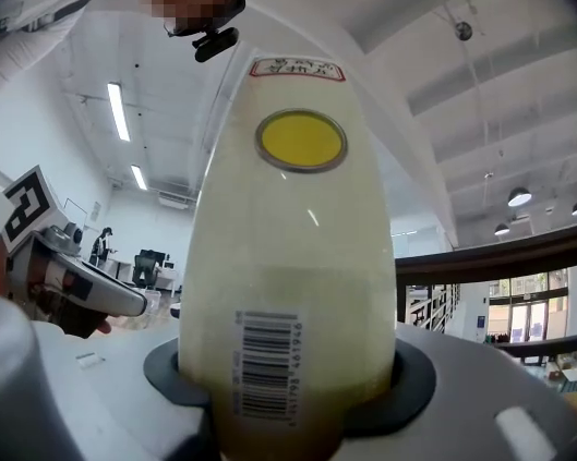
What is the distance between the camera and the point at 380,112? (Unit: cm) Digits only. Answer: 97.7
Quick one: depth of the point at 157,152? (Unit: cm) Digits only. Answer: 314.1
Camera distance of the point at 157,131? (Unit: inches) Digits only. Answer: 100.4
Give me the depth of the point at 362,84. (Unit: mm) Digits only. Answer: 813
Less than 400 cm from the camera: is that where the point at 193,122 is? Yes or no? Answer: yes
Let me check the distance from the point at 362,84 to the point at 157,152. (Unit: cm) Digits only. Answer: 446.1
